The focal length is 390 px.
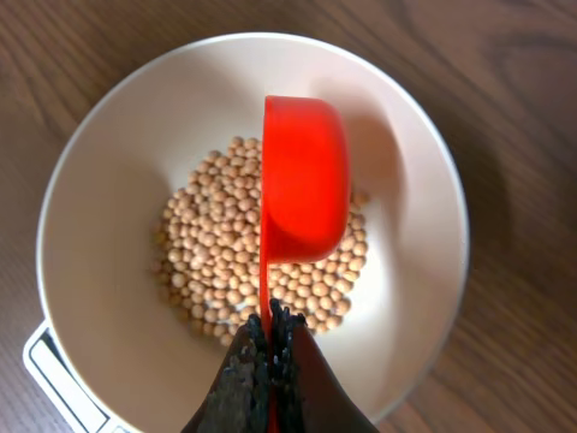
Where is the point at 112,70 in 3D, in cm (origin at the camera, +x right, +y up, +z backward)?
(-13.6, 11.2, -28.9)

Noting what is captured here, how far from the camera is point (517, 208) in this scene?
0.797ft

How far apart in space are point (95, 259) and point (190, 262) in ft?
0.161

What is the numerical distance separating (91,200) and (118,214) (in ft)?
0.056

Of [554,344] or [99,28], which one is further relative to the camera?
[99,28]

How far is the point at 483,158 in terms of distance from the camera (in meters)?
0.251

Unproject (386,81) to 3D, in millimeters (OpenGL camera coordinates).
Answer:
(38, 53, -155)

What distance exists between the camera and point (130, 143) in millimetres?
186

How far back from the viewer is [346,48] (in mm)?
277

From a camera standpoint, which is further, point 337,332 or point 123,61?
point 123,61

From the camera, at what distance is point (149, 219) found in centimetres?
20.8

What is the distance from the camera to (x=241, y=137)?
0.713 ft

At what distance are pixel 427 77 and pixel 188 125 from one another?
0.166 m

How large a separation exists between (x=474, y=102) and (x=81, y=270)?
251 millimetres

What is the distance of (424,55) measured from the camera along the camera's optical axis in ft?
0.888

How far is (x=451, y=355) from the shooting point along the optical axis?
0.745 ft
